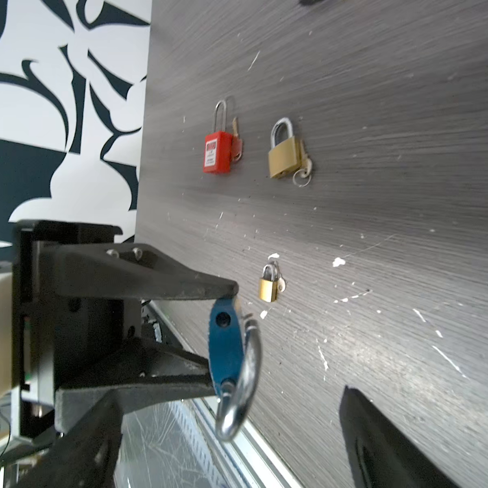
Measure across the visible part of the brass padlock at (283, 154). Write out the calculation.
True size ≈ 5.6 cm
Endpoints: (282, 118), (285, 175)
Size in pixels = √((285 - 282)² + (175 - 118)²) = 57 px
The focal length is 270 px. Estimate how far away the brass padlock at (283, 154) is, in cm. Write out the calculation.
Depth = focal length × true size / size in pixels = 270 × 5.6 / 57 = 26.5 cm
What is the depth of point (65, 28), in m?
0.61
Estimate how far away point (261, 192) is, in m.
0.30
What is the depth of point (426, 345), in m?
0.17
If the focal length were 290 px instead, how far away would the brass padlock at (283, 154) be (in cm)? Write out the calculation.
Depth = focal length × true size / size in pixels = 290 × 5.6 / 57 = 28.5 cm
